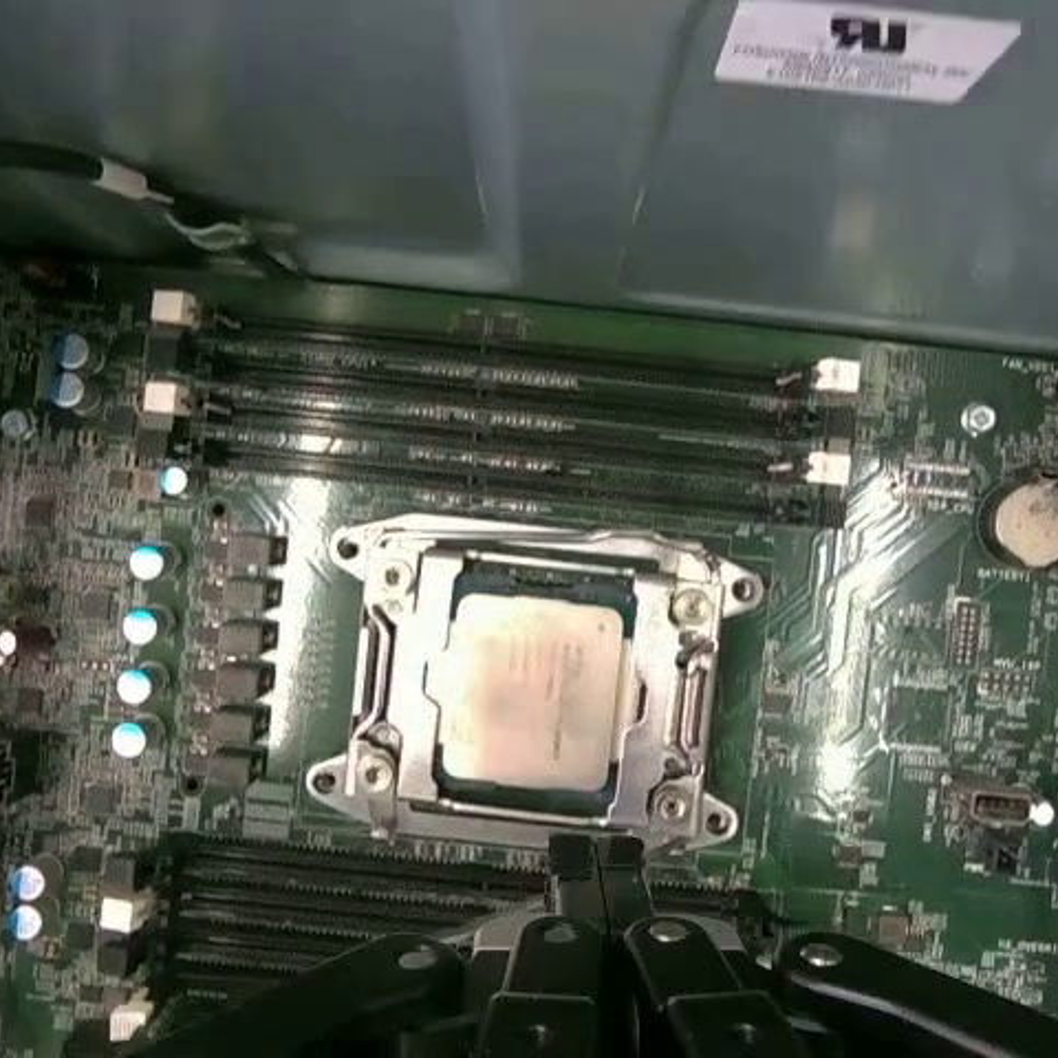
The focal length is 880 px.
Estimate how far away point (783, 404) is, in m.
0.203
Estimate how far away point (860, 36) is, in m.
0.095
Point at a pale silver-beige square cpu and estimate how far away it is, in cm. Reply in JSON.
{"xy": [527, 695], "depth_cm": 20.0}
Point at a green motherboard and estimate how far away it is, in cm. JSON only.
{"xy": [898, 664], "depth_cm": 20.9}
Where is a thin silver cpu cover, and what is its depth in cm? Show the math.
Pixel: (688, 715)
Endpoints: (356, 671), (712, 703)
Apparent size = √((712 − 356)² + (703 − 671)²) = 357 px
Physical size ≈ 8.3 cm
Depth = focal length × physical size / apparent size = 880 × 8.3 / 357 = 20.5 cm
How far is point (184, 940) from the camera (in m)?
0.204
